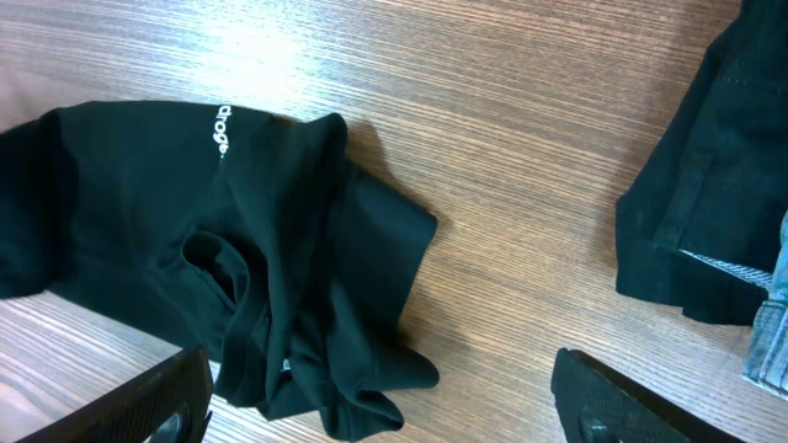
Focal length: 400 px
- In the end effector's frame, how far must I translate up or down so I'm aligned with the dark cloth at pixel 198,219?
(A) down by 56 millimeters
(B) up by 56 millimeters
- A
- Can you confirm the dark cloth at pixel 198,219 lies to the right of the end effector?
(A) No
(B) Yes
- A
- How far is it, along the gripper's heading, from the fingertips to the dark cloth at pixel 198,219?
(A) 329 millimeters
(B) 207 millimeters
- B
